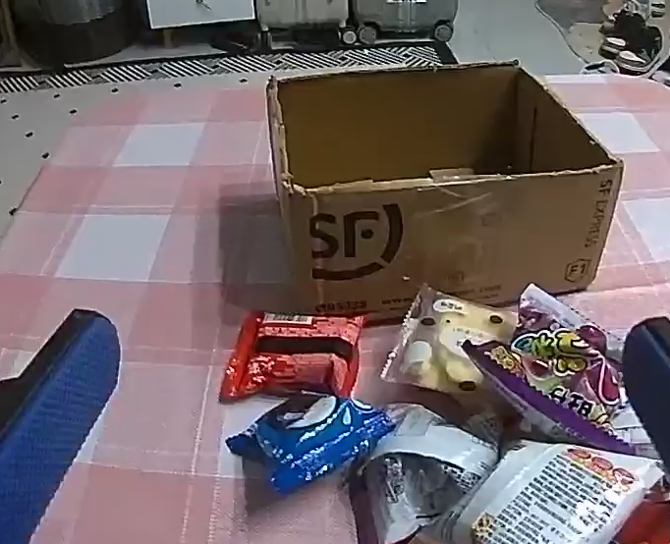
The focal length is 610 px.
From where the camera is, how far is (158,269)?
529 mm

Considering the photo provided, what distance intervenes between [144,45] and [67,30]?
15.40 inches

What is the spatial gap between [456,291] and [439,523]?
21.6 centimetres

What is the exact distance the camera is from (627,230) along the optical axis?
537mm

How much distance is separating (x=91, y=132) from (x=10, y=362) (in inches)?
14.98

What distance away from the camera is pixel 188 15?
2.447 meters

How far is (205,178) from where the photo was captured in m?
0.639

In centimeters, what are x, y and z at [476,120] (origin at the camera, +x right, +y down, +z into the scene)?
(14.2, -14.9, 57.6)

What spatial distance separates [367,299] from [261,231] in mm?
161

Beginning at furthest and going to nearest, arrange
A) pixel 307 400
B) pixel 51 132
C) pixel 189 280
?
1. pixel 51 132
2. pixel 189 280
3. pixel 307 400

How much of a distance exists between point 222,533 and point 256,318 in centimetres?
17.3

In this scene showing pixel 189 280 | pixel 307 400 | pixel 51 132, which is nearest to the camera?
pixel 307 400

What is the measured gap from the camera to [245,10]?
2.461m

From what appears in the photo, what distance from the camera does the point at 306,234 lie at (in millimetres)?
405

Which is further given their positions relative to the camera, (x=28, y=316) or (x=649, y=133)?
(x=649, y=133)

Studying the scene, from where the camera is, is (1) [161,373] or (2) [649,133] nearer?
(1) [161,373]

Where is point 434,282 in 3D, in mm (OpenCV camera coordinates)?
(74, 9, 449)

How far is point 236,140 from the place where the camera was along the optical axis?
69.7cm

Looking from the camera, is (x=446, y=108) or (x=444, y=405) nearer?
(x=444, y=405)

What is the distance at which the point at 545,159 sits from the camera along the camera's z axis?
518 mm

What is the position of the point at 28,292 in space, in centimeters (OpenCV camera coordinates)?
(-27.9, 3.0, 50.5)

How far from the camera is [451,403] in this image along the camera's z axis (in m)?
0.412

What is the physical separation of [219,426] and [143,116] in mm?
495
